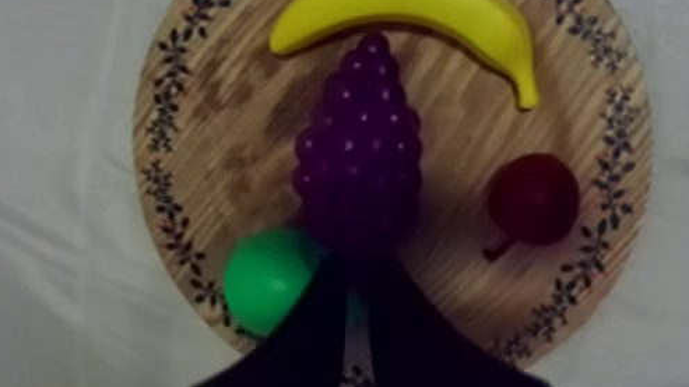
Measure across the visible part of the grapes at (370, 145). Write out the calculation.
True size ≈ 6.6 cm
Edge pixels: (295, 145), (421, 145)
Apparent size = 421 − 295 = 126 px
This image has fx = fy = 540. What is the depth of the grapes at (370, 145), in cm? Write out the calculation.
Distance = focal length × true size / apparent size = 540 × 6.6 / 126 = 28.3 cm
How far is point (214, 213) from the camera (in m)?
0.35
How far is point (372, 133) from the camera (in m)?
0.28
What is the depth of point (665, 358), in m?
0.29
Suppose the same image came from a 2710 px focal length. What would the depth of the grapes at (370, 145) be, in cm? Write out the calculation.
Distance = focal length × true size / apparent size = 2710 × 6.6 / 126 = 142.0 cm
